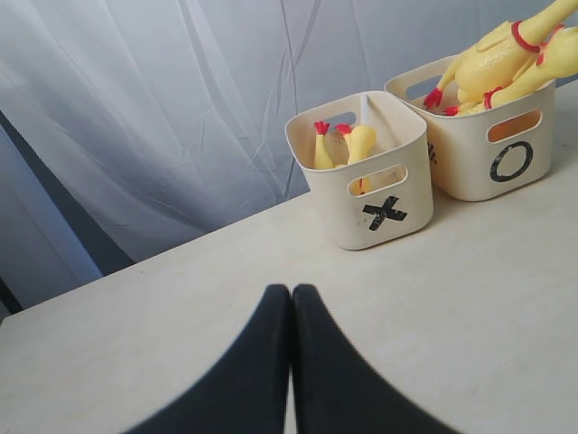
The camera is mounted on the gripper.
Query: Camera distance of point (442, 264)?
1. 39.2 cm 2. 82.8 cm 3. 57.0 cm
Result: 3. 57.0 cm
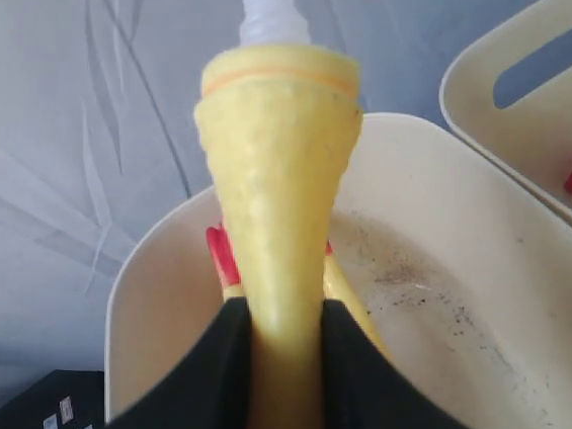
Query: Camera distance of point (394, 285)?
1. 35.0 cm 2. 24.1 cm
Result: 1. 35.0 cm
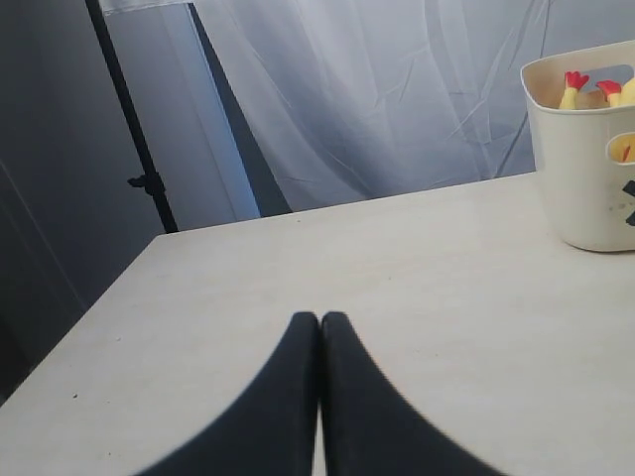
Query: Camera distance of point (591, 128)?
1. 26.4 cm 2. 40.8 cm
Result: 2. 40.8 cm
